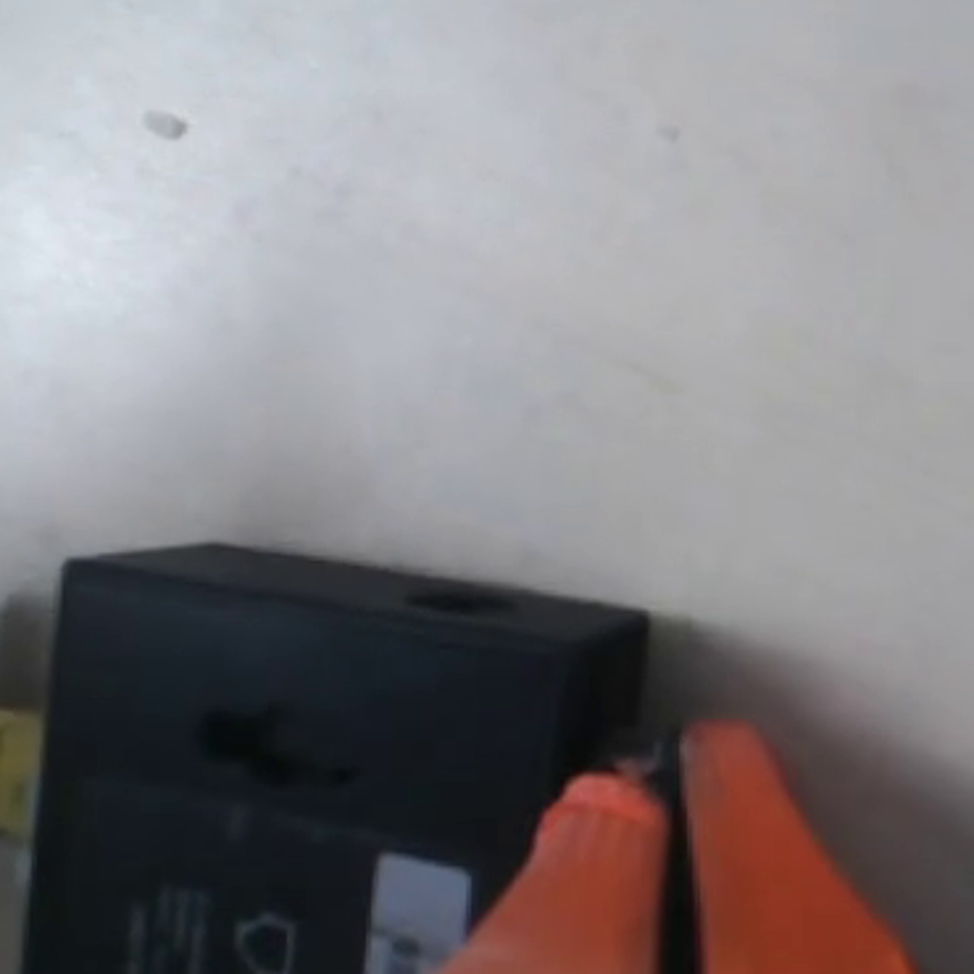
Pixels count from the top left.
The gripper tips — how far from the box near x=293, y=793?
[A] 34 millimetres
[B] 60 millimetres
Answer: A
